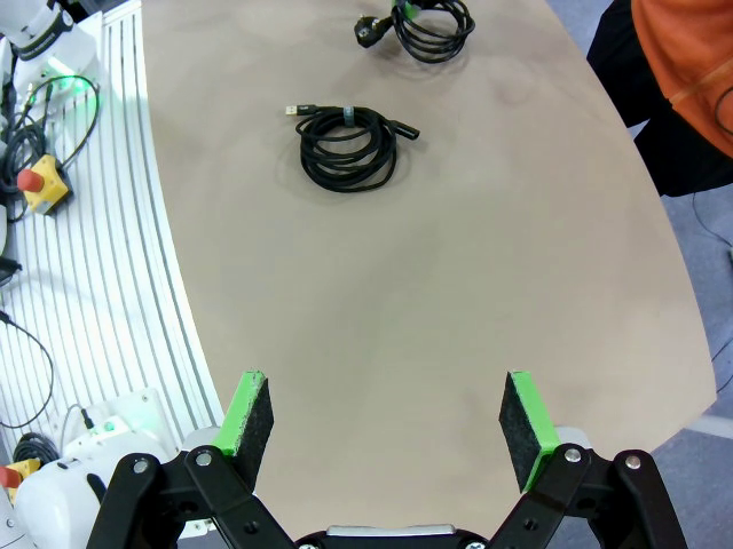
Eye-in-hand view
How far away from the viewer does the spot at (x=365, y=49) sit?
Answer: 47.8 cm
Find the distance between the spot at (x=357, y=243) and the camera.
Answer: 44.2 cm
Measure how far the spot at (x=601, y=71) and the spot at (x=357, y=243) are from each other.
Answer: 63.1 cm
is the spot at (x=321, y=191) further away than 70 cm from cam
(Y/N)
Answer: N
